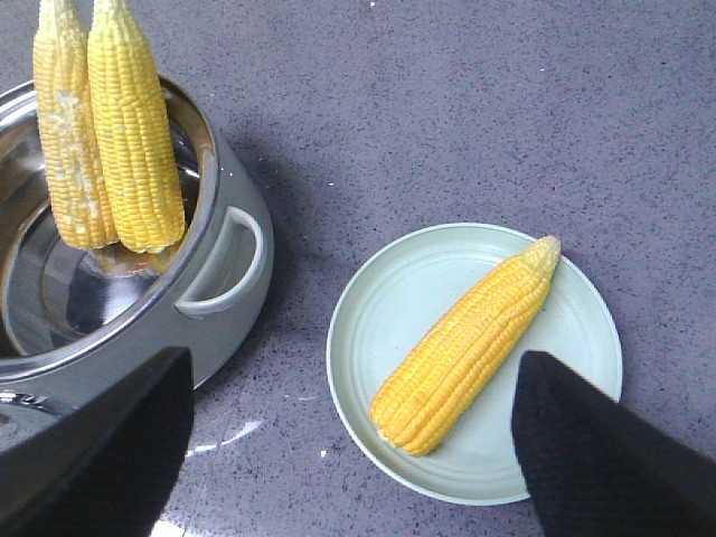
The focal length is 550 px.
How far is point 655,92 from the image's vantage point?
491 millimetres

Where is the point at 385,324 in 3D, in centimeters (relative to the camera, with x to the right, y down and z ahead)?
(2.1, 5.6, 41.7)

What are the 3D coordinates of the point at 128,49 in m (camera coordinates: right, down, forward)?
(-0.144, -0.126, 0.352)

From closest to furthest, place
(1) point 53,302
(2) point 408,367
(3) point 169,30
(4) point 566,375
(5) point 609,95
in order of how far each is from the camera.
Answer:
(4) point 566,375 → (2) point 408,367 → (1) point 53,302 → (5) point 609,95 → (3) point 169,30

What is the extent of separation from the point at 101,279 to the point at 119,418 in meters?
0.408

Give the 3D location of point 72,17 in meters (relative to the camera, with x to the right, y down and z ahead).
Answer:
(-0.190, -0.156, 0.374)

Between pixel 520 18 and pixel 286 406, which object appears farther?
pixel 520 18

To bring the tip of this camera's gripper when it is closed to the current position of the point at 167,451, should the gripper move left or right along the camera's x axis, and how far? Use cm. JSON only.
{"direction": "left", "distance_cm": 3.5}

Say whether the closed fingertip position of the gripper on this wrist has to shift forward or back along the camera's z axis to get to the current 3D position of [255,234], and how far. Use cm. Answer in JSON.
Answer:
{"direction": "forward", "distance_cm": 21.7}

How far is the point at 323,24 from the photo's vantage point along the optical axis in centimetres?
60.0

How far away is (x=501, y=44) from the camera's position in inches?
21.56

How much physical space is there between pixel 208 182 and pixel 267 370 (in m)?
0.155

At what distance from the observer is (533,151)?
1.578 ft

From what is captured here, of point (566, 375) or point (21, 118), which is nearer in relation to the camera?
point (566, 375)

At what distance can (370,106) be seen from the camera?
53.5 cm

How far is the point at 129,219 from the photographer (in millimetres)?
390

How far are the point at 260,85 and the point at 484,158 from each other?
0.243 metres

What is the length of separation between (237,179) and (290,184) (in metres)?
0.135

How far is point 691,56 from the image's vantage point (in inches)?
19.81

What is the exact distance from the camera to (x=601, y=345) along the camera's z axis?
1.216 ft

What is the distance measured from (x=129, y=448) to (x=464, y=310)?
302mm

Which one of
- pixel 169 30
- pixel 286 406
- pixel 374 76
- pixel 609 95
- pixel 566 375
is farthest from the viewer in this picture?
pixel 169 30

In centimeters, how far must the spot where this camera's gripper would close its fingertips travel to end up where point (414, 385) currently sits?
24.0

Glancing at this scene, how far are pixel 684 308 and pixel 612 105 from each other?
0.192m

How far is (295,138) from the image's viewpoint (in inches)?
20.87

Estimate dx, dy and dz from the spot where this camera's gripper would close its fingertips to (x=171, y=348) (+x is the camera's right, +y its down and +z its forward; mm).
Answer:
(-37, -10, -8)

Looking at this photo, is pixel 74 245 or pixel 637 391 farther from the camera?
pixel 74 245
